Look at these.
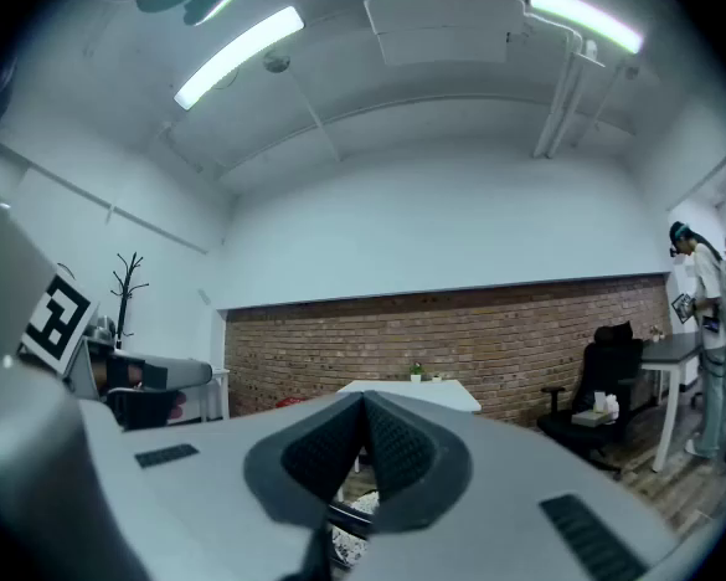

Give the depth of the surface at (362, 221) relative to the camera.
1.67 m

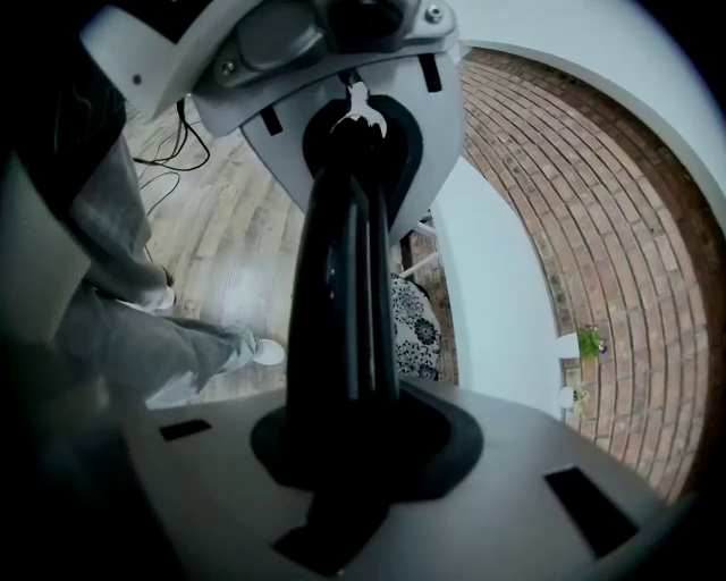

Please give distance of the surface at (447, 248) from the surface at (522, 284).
0.23 m

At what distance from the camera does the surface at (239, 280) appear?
0.70 m

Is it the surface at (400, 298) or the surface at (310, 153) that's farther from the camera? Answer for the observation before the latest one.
The surface at (310, 153)

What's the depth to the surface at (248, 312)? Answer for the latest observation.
0.69 m

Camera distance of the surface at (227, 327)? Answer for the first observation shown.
2.08 m

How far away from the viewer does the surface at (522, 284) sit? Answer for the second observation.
0.25 m

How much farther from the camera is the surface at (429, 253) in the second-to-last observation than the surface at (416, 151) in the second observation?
1.35 m

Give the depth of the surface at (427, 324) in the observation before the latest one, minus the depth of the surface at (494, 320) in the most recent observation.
1.28 m

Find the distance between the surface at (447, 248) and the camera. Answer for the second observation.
0.16 m

